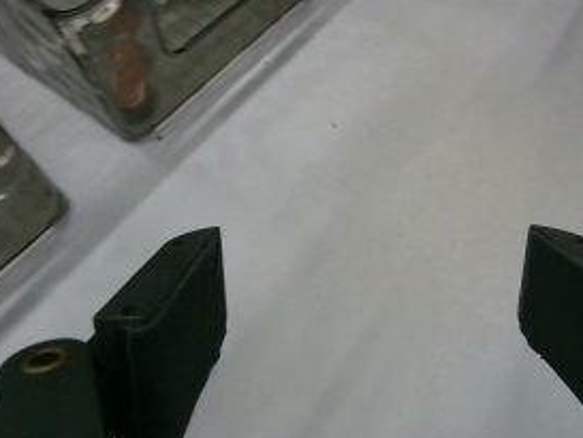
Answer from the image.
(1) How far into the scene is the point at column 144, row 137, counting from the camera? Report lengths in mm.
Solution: ~240 millimetres
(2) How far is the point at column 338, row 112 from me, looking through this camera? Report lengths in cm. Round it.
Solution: ~24 centimetres
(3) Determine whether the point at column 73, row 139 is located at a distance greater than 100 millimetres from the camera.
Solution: Yes
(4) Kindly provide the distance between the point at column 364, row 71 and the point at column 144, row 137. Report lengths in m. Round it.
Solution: ~0.12 metres
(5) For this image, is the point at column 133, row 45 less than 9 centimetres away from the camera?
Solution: No
